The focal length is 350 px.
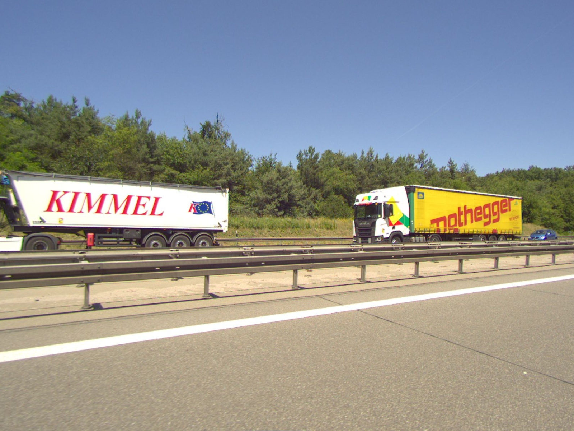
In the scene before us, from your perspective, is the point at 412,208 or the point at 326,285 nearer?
the point at 326,285

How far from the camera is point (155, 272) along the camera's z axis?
223 inches

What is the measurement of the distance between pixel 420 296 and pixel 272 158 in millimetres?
41638

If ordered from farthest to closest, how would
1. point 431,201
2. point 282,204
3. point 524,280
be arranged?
point 282,204
point 431,201
point 524,280

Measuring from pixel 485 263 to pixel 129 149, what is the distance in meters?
31.6

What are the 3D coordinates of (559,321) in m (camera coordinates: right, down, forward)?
(4.13, 1.55, 5.49)

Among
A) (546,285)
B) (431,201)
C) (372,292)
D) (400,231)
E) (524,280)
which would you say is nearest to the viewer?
(372,292)

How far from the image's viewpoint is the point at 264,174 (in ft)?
134

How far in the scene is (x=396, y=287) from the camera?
771cm

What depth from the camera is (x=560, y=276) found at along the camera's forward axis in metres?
10.1

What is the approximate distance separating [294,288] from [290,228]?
1023 inches

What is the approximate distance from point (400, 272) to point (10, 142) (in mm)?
39430

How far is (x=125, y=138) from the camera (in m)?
32.1

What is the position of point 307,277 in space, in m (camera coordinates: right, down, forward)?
(0.52, 1.48, 8.79)

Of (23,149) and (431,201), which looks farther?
(23,149)

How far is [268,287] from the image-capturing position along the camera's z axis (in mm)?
7347

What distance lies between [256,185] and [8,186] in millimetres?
28851

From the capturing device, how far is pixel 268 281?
8.15m

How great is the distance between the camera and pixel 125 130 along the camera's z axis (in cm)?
3194

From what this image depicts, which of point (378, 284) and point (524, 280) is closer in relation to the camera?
point (378, 284)

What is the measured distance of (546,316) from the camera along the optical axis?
18.6 ft

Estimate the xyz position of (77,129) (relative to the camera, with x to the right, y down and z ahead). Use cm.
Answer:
(-2218, -873, 3676)

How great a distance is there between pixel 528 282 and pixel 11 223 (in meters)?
19.1
